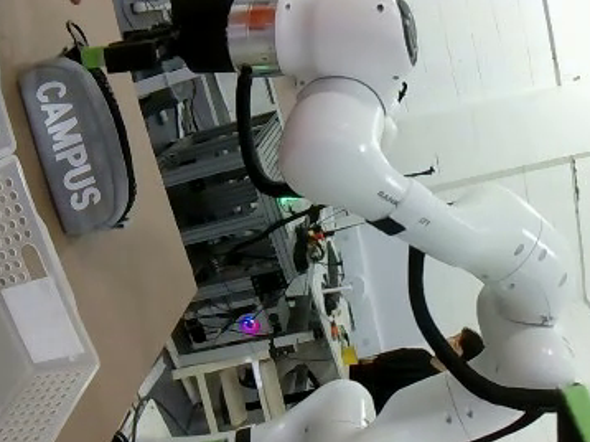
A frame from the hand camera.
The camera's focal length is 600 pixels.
Looking through the camera, the surface at (541, 150) is about 389 centimeters away.
Looking through the camera, the surface at (282, 287) is about 286 centimeters away.
Looking through the camera, the surface at (310, 244) is about 292 centimeters away.
Looking through the camera, the surface at (582, 45) is about 357 centimeters away.
Looking through the camera, the surface at (220, 348) is about 291 centimeters away.
Looking through the camera, the surface at (157, 183) is about 96 centimeters away.
In camera coordinates, the surface at (106, 396) has a depth of 66 centimeters.
